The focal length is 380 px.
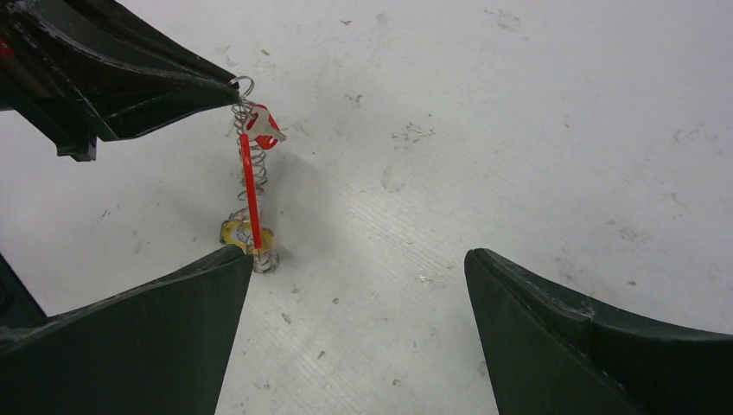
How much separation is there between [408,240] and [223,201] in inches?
7.16

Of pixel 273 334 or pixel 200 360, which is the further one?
pixel 273 334

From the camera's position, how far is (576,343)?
7.3cm

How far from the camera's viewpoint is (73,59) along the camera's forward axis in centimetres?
18.2

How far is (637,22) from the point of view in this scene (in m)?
0.32

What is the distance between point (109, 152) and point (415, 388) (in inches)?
15.66

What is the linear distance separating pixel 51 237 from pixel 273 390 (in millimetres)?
301

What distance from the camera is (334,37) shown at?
38.9 cm

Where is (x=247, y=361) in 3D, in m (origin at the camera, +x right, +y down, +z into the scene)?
(-0.096, 0.129, 0.310)

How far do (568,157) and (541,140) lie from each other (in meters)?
0.03

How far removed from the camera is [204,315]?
0.11m

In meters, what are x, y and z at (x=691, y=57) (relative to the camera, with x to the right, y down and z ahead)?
(0.268, -0.122, 0.303)

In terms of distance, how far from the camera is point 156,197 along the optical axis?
0.38 meters

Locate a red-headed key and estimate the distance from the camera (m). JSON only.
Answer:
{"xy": [264, 130], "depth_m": 0.291}

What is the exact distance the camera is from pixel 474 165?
0.32 m

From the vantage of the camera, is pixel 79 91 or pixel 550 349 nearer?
pixel 550 349

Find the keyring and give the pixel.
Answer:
(251,186)

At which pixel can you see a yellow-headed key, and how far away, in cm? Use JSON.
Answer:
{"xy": [235, 232], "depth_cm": 34.9}

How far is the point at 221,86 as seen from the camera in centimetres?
23.9

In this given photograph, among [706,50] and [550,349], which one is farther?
[706,50]
